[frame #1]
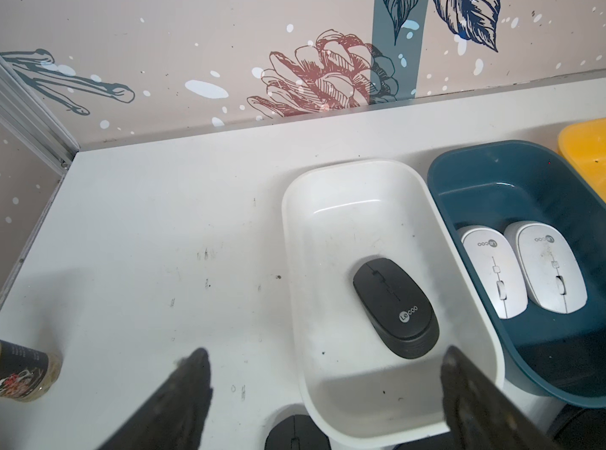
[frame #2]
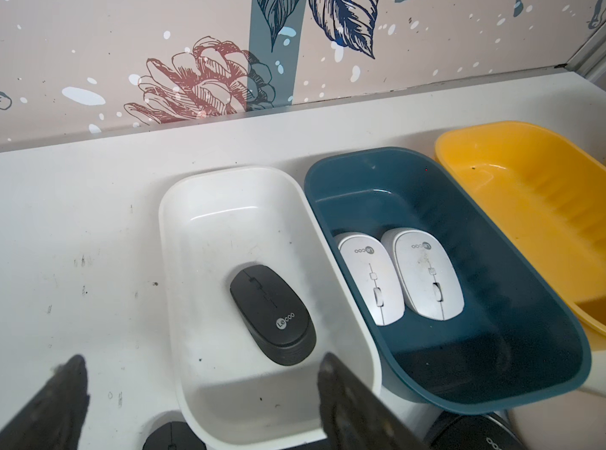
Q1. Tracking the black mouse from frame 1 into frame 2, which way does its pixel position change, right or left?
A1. Left

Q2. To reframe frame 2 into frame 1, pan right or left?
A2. Left

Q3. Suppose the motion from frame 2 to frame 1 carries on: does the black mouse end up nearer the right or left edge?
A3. Right

